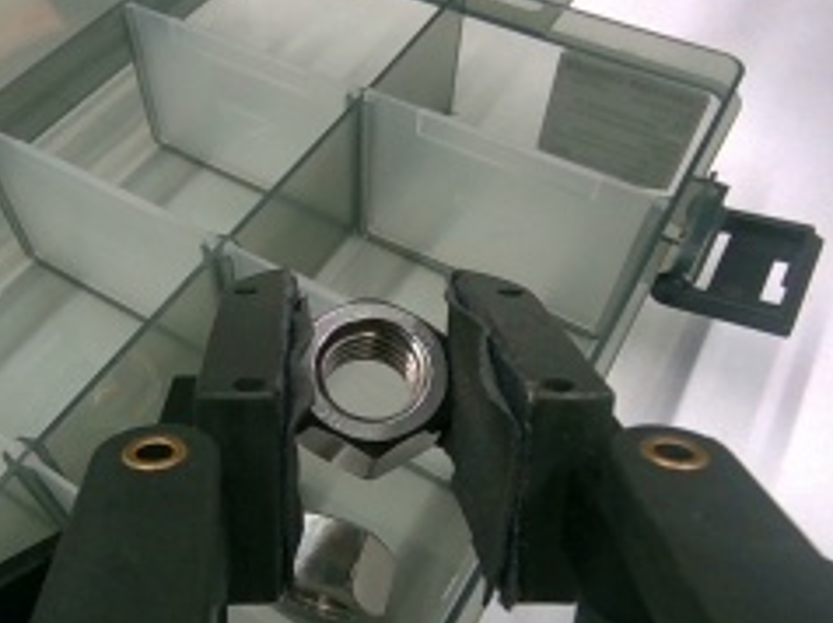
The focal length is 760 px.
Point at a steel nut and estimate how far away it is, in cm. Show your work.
Location: (365, 330)
Edge pixels: (364, 478), (385, 307)
Size in the image = sqrt((385 - 364)^2 + (478 - 307)^2) = 172 px
True size ≈ 2.3 cm
Distance from the camera = focal length * true size / size in the image = 760 * 2.3 / 172 = 10.2 cm
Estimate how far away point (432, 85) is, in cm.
18.4
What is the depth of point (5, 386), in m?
0.166
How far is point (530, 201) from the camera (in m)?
0.151
